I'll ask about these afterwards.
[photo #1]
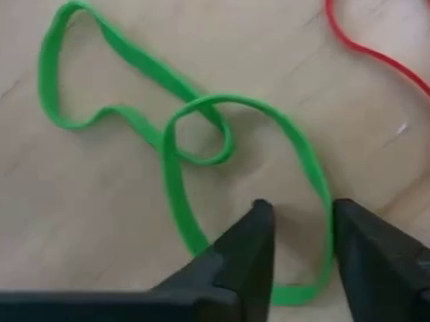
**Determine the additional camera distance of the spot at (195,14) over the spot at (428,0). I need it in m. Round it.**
About 0.02 meters.

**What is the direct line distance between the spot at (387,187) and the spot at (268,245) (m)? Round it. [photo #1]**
About 0.04 meters.

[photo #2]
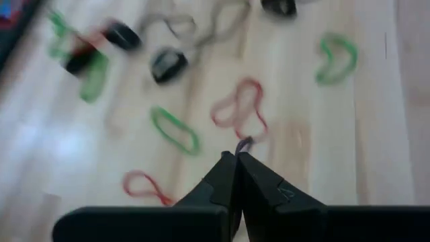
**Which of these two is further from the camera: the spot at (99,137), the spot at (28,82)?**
The spot at (28,82).

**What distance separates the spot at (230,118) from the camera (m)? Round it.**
About 0.26 meters.

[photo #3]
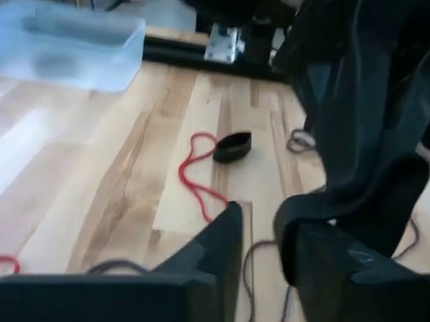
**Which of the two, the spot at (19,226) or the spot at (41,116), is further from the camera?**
The spot at (41,116).

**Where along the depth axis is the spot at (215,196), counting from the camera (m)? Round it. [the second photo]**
About 0.06 meters.

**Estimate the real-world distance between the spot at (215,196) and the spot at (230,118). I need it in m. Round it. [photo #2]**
About 0.20 meters.

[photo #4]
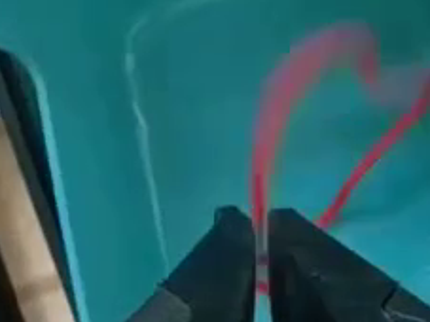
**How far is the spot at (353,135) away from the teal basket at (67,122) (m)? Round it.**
About 0.10 meters.

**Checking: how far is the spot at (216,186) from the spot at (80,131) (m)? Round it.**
About 0.06 meters.

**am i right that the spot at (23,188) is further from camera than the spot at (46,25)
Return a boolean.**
True

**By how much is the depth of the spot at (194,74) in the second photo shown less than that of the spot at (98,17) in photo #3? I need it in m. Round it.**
0.17 meters.

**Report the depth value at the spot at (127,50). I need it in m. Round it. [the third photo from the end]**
About 0.32 meters.

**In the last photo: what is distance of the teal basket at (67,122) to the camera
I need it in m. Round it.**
About 0.20 meters.

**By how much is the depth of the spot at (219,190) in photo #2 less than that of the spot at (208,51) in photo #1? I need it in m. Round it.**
0.04 meters.

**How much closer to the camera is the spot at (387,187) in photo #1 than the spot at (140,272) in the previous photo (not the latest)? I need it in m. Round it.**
0.12 meters.

